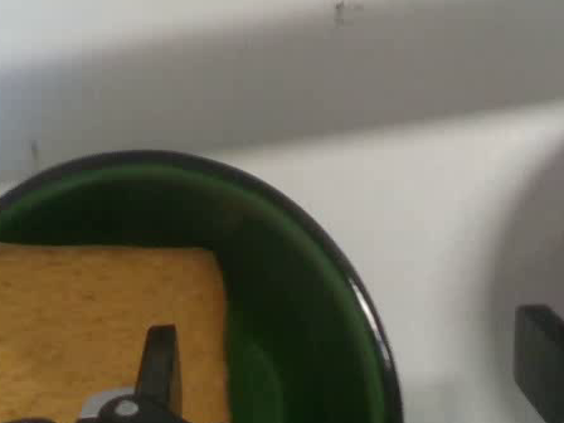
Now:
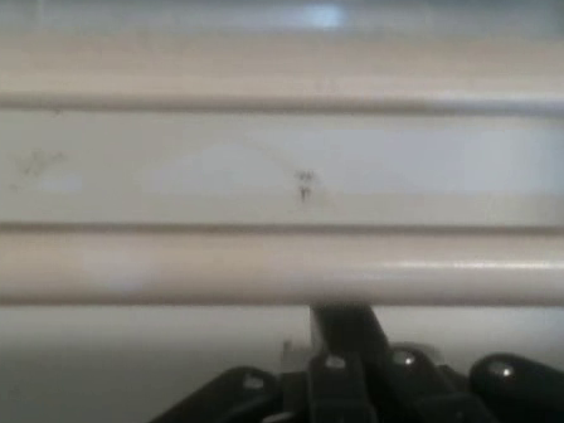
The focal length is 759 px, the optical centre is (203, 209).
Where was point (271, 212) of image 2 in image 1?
out of view
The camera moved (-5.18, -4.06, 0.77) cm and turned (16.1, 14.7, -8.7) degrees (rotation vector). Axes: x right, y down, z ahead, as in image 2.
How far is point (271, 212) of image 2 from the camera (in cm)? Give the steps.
In image 1: out of view, so can't triangulate
Depth: about 32.0 cm
